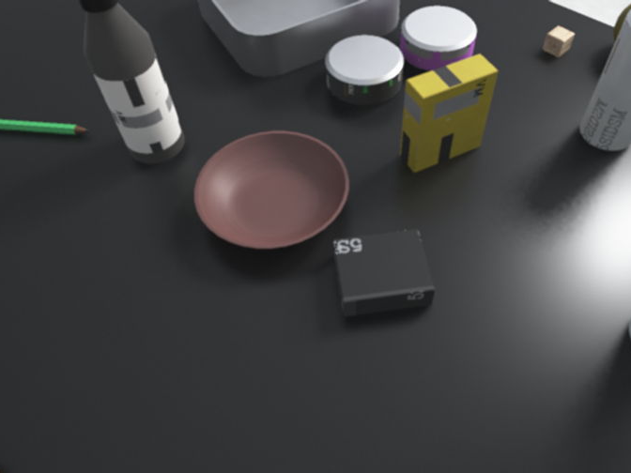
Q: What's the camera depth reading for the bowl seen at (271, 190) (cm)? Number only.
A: 54.3
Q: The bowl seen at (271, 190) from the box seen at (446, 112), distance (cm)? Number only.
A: 17.9
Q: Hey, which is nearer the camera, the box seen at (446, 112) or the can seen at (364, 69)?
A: box
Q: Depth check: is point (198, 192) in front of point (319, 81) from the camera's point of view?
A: Yes.
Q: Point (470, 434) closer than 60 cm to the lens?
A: Yes.
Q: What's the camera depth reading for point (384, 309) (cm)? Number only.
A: 46.0
